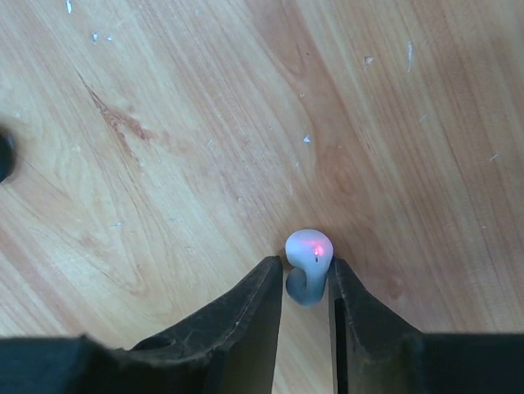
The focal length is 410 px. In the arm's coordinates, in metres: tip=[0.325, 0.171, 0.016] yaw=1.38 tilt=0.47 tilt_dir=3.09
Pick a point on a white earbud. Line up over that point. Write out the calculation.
White earbud: at (307, 244)
Where the gripper would land: (303, 267)
Error right in the picture: about 0.002 m
Error up in the picture: about 0.011 m
Picture right, in the arm's axes = (cos(yaw), sin(yaw)) = (cos(1.38), sin(1.38)) = (0.190, 0.982)
Picture up, in the arm's axes = (-sin(yaw), cos(yaw)) = (-0.982, 0.190)
Move = error right * picture right + error up * picture up = 0.002 * (0.190, 0.982) + 0.011 * (-0.982, 0.190) = (-0.010, 0.004) m
New position = tip + move = (0.325, 0.171) + (-0.010, 0.004) = (0.315, 0.175) m
Length of the move = sqrt((-0.010)^2 + 0.004^2) = 0.011 m
Lined up before moving (within 0.02 m)? 0.011 < 0.02, so yes
